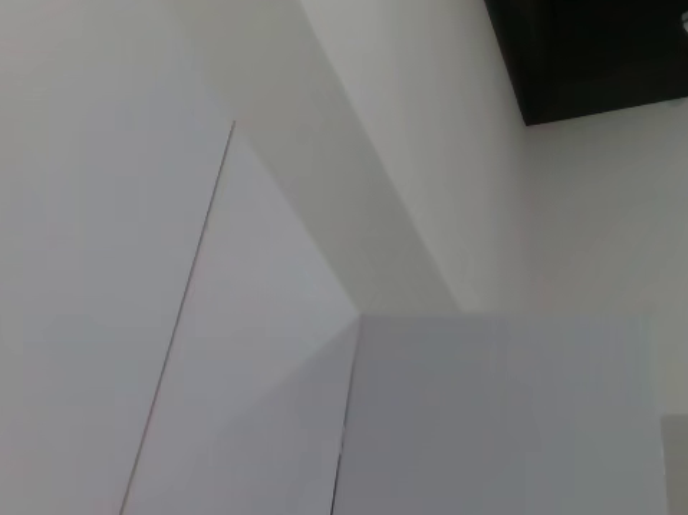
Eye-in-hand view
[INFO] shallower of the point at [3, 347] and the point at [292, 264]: point at [3, 347]
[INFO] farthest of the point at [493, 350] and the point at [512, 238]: point at [512, 238]
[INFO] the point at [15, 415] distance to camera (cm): 62.6
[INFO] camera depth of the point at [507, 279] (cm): 226.4
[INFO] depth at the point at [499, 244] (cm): 224.0
